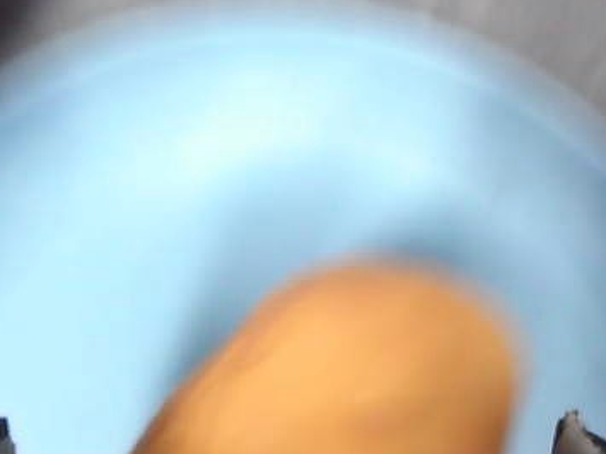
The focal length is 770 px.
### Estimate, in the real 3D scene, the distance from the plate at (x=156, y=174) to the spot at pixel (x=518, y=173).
Around 8.3 centimeters, point to point.

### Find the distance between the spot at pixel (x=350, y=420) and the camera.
It's 11.8 centimeters away.

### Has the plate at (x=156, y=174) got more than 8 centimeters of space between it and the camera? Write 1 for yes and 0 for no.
1

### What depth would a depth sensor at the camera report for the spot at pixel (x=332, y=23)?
It's roughly 17.4 centimeters from the lens.

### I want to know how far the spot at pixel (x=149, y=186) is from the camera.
The depth is 18.2 centimeters.

